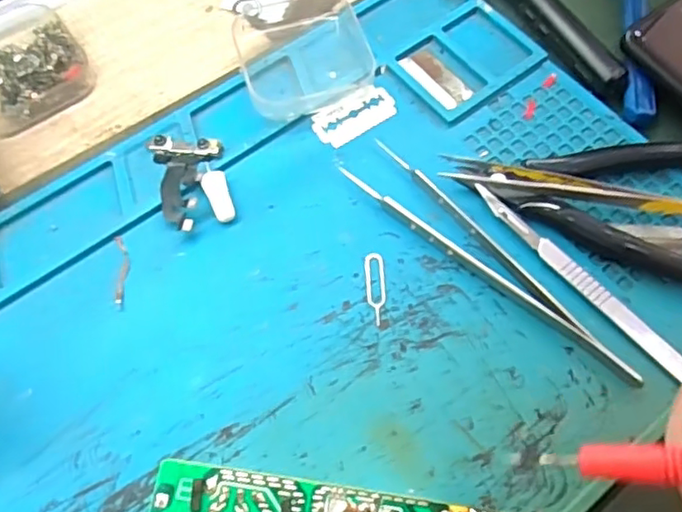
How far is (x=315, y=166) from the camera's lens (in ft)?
0.979

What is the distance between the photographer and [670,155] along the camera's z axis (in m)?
0.299

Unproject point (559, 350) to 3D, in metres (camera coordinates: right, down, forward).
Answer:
(0.090, 0.039, 0.260)

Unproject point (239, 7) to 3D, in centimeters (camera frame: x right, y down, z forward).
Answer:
(-5.6, -13.6, 34.4)

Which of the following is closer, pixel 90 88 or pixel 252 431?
pixel 252 431

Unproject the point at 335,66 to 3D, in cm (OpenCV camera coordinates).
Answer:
(-0.3, -9.6, 31.9)

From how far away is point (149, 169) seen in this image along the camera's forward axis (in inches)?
11.51

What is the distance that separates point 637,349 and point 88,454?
0.221 m

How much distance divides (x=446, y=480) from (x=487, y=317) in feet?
0.226

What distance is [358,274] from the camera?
27.4 cm

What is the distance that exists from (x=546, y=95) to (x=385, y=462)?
19.7cm

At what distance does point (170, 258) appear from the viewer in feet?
0.910

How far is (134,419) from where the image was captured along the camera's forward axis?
24.7cm

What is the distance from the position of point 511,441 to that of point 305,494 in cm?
8.5

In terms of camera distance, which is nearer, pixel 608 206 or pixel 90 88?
pixel 608 206

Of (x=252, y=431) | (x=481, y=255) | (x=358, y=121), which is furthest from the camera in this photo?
(x=358, y=121)

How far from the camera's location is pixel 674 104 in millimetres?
306

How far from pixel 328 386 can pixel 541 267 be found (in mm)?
106

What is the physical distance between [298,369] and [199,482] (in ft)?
0.200

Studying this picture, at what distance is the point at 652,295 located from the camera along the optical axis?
27.1 centimetres

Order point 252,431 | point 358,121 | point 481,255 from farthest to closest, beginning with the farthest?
point 358,121, point 481,255, point 252,431

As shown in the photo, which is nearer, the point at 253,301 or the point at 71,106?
the point at 253,301

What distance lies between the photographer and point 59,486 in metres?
0.237
